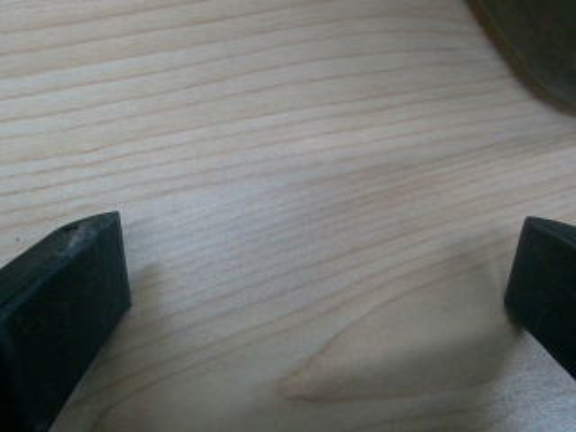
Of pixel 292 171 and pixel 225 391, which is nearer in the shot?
pixel 225 391

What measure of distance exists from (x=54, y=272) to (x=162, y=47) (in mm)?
97

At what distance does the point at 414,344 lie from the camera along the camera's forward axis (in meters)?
0.09

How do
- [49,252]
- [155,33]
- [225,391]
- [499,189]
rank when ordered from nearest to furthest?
[49,252]
[225,391]
[499,189]
[155,33]

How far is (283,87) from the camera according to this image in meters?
0.12

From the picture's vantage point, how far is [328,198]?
108 mm

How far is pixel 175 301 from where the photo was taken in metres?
0.10

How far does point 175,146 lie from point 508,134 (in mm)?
100

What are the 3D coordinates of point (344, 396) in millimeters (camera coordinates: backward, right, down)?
(-87, 13, 40)

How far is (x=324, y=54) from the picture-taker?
131 millimetres

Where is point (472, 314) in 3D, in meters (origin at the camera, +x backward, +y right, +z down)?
(-0.096, 0.045, 0.024)

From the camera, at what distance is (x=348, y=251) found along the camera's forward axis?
4.02 inches

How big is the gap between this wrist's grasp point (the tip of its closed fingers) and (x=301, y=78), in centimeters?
5.4

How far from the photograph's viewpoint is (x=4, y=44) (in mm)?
131

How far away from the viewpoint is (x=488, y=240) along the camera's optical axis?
104mm

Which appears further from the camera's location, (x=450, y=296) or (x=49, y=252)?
(x=450, y=296)

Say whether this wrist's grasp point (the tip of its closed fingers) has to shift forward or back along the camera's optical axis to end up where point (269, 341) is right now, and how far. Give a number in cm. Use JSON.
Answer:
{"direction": "back", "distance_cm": 2.2}

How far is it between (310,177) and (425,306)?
0.05 m

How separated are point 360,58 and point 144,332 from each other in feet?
0.35

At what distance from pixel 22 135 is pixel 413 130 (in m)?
0.12

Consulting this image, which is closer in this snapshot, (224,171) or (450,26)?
(224,171)

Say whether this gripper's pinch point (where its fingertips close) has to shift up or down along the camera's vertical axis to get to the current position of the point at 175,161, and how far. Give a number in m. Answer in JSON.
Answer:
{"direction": "up", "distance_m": 0.023}

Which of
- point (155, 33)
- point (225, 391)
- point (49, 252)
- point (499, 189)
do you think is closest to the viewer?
point (49, 252)

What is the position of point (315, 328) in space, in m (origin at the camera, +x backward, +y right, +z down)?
(-0.094, 0.007, 0.027)

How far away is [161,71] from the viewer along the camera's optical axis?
12.7cm

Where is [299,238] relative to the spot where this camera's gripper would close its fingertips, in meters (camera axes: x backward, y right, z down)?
(0.010, -0.004, -0.002)

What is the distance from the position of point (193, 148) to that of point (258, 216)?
29mm
